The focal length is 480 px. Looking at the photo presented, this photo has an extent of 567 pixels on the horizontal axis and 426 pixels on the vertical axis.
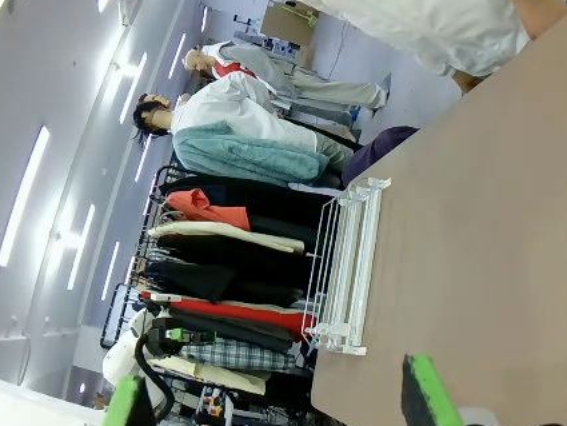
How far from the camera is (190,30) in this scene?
525.3cm

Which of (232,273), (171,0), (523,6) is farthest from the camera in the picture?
(171,0)

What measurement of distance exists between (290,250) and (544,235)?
47.58 inches

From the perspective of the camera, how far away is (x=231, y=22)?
210.59 inches

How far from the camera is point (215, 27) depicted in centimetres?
535.0

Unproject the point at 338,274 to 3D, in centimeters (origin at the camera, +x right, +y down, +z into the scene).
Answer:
(13.8, 15.5, 120.6)

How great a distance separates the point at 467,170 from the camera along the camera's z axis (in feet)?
2.39

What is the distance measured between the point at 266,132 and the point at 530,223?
1.31 meters

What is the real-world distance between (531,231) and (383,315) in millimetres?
415

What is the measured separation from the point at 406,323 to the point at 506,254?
0.889 feet

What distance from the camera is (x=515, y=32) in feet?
2.32

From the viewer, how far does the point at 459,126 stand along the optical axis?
2.569ft

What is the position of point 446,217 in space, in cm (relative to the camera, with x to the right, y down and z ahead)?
(26.7, 0.7, 76.3)

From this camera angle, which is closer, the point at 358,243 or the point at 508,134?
the point at 508,134

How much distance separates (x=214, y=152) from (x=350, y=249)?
79.5 centimetres

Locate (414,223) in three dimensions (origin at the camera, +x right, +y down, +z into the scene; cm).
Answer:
(24.3, 2.0, 87.5)

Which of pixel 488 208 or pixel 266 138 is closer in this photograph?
pixel 488 208

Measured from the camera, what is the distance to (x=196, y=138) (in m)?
1.74

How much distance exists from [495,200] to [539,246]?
0.13m

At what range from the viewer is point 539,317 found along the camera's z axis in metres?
0.48

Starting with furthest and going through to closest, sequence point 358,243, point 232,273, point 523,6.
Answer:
point 232,273 → point 358,243 → point 523,6

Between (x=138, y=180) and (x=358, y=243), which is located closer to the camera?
(x=358, y=243)

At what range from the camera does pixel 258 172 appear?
5.899 feet
